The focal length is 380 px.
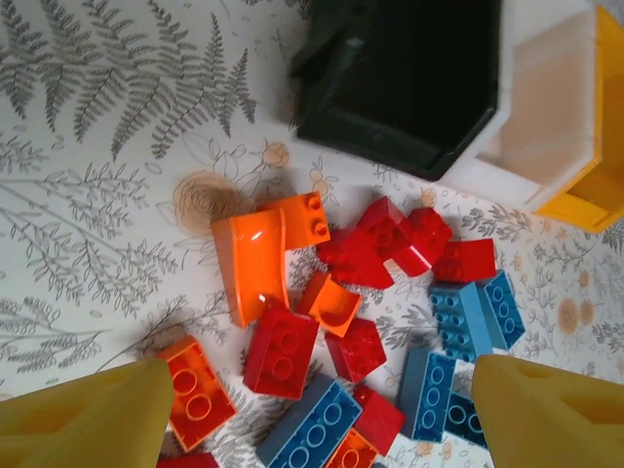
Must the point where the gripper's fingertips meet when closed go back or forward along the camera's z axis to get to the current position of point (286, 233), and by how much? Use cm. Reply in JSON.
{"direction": "forward", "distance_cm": 13.8}

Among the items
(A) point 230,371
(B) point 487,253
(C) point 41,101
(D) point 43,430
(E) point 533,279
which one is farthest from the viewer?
(E) point 533,279

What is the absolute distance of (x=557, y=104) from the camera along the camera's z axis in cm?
32.8

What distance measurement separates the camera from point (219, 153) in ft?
0.770

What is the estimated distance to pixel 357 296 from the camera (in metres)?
0.259

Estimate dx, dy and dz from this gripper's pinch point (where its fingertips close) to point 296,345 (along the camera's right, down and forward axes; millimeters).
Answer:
(-13, 33, 135)

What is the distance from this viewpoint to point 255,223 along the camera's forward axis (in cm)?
21.3

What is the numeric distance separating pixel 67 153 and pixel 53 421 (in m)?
0.165

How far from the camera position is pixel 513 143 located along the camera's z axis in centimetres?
35.7

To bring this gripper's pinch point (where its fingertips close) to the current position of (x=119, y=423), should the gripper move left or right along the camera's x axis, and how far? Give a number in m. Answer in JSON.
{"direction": "left", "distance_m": 0.039}

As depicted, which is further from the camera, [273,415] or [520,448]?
[273,415]

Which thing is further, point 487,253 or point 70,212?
point 487,253

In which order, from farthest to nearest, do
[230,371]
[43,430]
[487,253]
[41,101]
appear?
[487,253] → [230,371] → [41,101] → [43,430]

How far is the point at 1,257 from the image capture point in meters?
0.179

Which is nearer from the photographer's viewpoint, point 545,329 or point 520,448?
point 520,448

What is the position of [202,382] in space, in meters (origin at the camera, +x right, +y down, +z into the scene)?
(-0.061, 0.080, 0.203)

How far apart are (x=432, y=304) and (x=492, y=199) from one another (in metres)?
0.106

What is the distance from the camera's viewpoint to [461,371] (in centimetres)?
32.9

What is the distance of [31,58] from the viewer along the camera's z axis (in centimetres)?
19.0

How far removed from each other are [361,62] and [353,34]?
0.325 ft

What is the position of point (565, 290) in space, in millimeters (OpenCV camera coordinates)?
(279, 62, 418)

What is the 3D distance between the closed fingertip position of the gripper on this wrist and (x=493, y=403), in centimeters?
3.9

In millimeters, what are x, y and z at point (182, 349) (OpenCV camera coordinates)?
(-69, 59, 196)

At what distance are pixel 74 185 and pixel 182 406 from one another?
128 mm

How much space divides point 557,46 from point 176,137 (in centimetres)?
33.7

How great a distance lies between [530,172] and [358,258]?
0.204 m

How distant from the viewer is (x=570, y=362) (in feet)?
1.362
